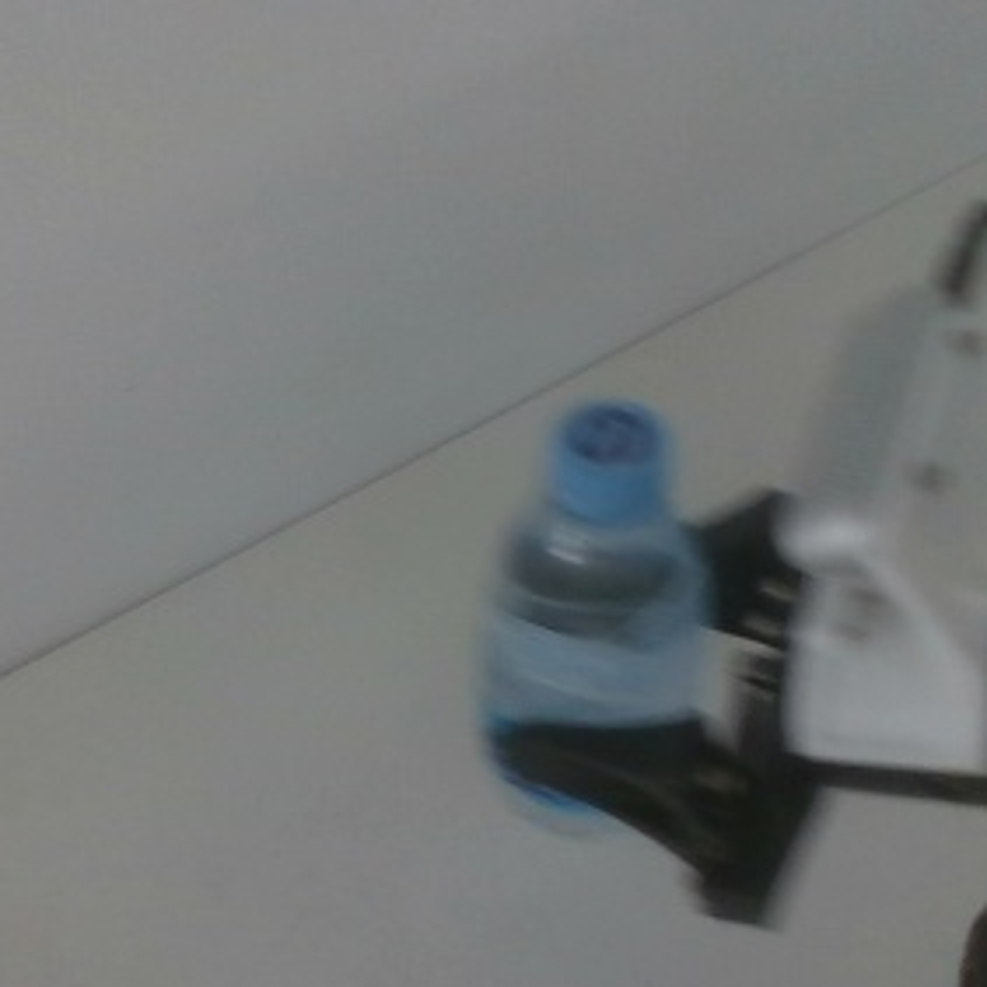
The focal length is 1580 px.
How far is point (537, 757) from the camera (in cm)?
44.7
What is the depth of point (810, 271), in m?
0.80
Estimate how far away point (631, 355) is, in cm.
76.9
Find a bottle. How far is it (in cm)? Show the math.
Position in the image: (596, 628)
Edges: (596, 404), (596, 722)
Apparent size = 722 - 404 = 318 px
True size ≈ 8.6 cm
Distance from the camera = focal length · true size / apparent size = 1580 · 8.6 / 318 = 42.7 cm
